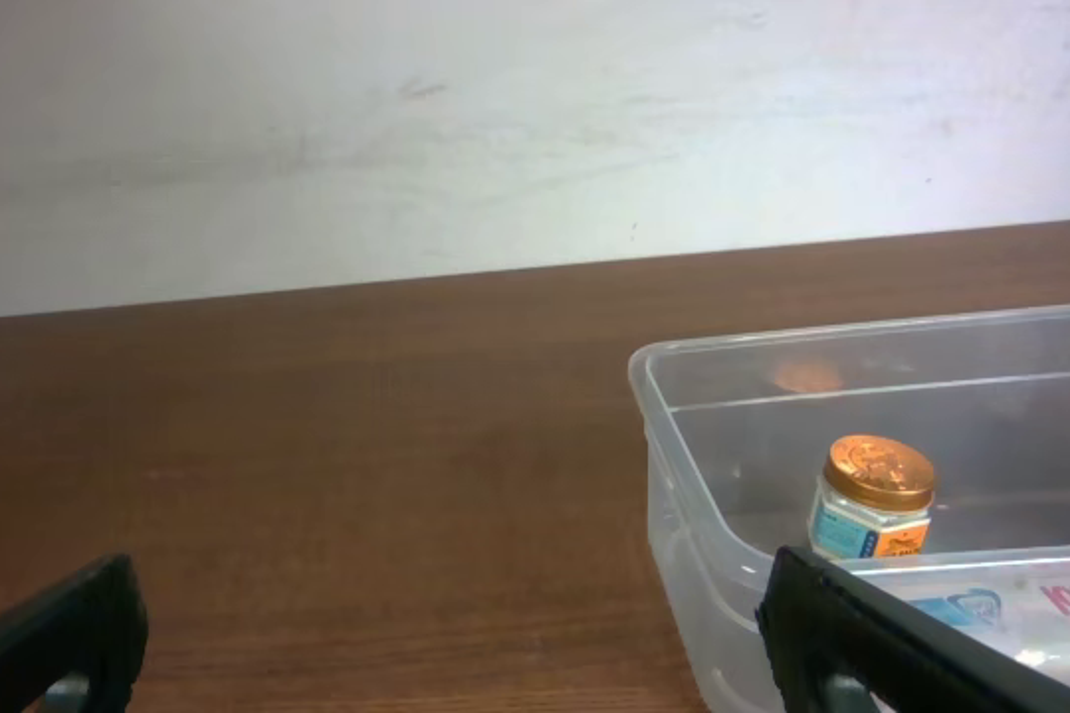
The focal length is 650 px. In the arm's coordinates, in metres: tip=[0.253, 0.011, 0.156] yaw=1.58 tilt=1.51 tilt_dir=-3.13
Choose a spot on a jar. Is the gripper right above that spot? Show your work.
Jar: pixel (878, 482)
Spot straight below the gripper: below the picture
Gap right in the picture ≈ 0.162 m
Gap up in the picture ≈ 0.135 m
Picture right, in the arm's axes = (cos(yaw), sin(yaw)) = (cos(1.58), sin(1.58)) = (-0.009, 1.000)
Picture up, in the arm's axes = (-sin(yaw), cos(yaw)) = (-1.000, -0.009)
Move = gap right × picture right + gap up × picture up = 0.162 × (-0.009, 1.000) + 0.135 × (-1.000, -0.009) = (-0.136, 0.161) m
Target = tip + move = (0.253, 0.011) + (-0.136, 0.161) = (0.117, 0.172) m
Length of the move = √((-0.136)² + 0.161²) = 0.211 m
Lined up (within 0.02 m)? 0.211 ≥ 0.02, so no
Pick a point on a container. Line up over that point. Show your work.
Container: pixel (965, 385)
Spot straight below the gripper: below the picture
Gap right in the picture ≈ 0.223 m
Gap up in the picture ≈ 0.178 m
Picture right, in the arm's axes = (cos(yaw), sin(yaw)) = (cos(1.58), sin(1.58)) = (-0.009, 1.000)
Picture up, in the arm's axes = (-sin(yaw), cos(yaw)) = (-1.000, -0.009)
Move = gap right × picture right + gap up × picture up = 0.223 × (-0.009, 1.000) + 0.178 × (-1.000, -0.009) = (-0.180, 0.221) m
Target = tip + move = (0.253, 0.011) + (-0.180, 0.221) = (0.073, 0.232) m
Length of the move = √((-0.180)² + 0.221²) = 0.285 m
Lined up before the move (within 0.02 m)? 0.285 ≥ 0.02, so no
